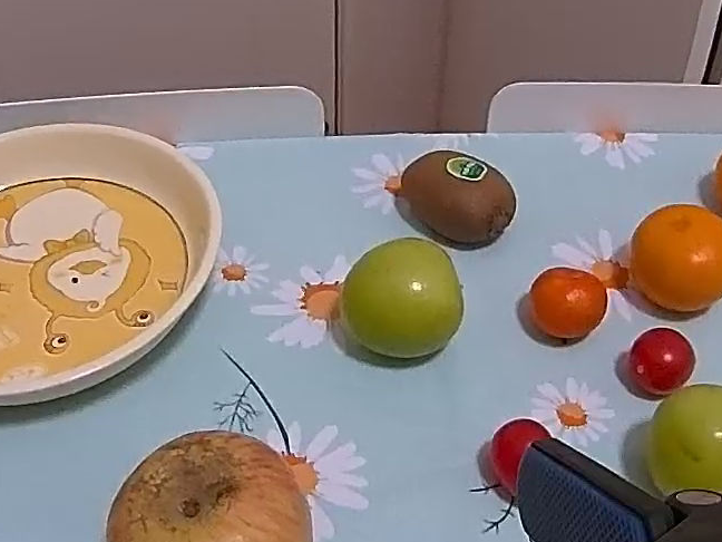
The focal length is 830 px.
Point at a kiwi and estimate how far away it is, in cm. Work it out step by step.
Position in the image: (457, 195)
Opposite edges: (405, 170), (509, 223)
Span in pixels = √((509 − 405)² + (223 − 170)²) = 117 px
True span ≈ 6.3 cm
Depth = focal length × true span ÷ span in pixels = 830 × 6.3 ÷ 117 = 44.7 cm
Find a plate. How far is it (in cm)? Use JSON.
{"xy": [36, 260], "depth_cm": 44.0}
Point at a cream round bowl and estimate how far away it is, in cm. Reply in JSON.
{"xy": [67, 149], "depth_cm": 48.2}
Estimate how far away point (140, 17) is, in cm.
138.6
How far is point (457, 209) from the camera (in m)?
0.422
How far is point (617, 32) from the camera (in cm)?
68.5
